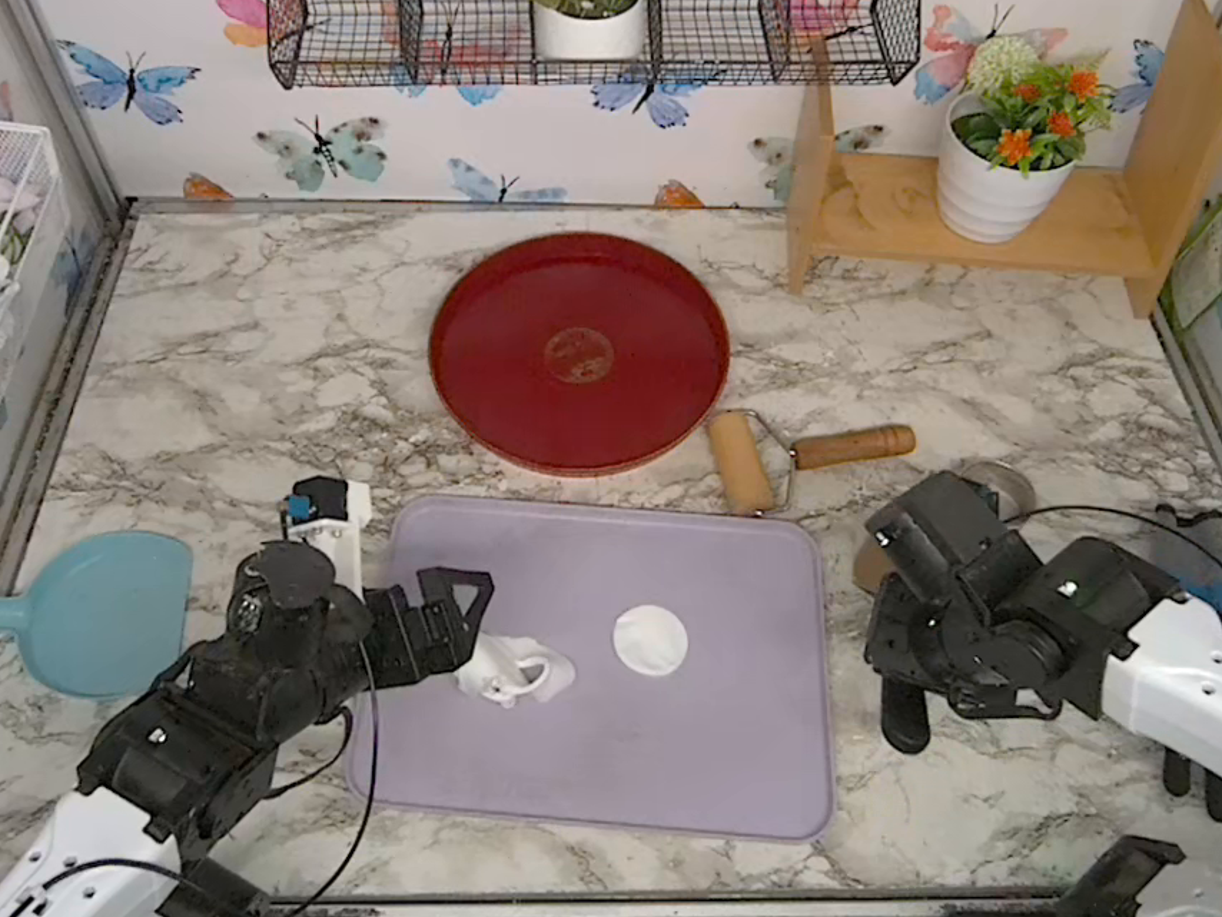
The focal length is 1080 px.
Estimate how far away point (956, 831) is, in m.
0.819
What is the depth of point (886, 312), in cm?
114.0
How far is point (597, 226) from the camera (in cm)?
122.4
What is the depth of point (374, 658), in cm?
70.4
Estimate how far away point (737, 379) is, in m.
1.087
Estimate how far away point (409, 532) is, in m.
0.973
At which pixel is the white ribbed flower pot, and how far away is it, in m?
(980, 202), 1.059 m
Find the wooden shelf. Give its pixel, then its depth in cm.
(885, 212), 113.0 cm
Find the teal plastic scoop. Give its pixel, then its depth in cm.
(95, 615), 92.1 cm
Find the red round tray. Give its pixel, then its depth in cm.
(574, 352), 110.5 cm
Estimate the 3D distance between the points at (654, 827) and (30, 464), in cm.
70.1
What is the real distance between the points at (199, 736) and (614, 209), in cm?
78.5
